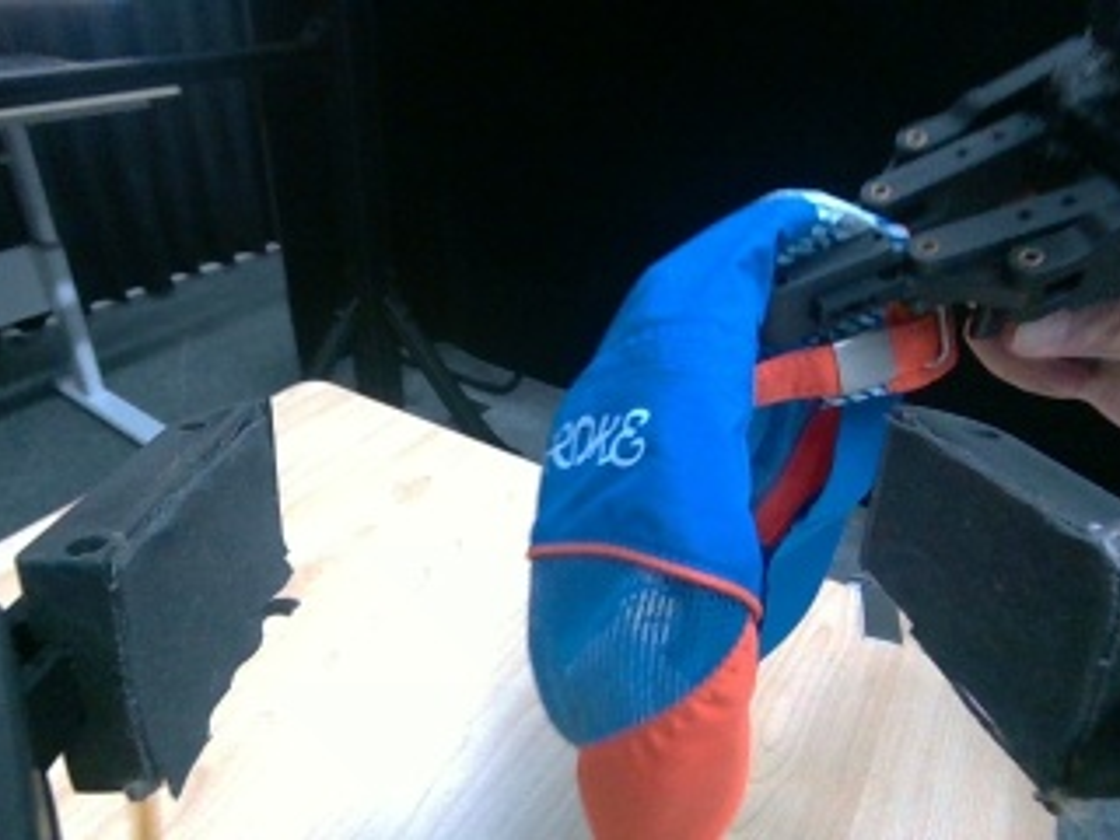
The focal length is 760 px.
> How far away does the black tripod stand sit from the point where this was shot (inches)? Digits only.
64.8
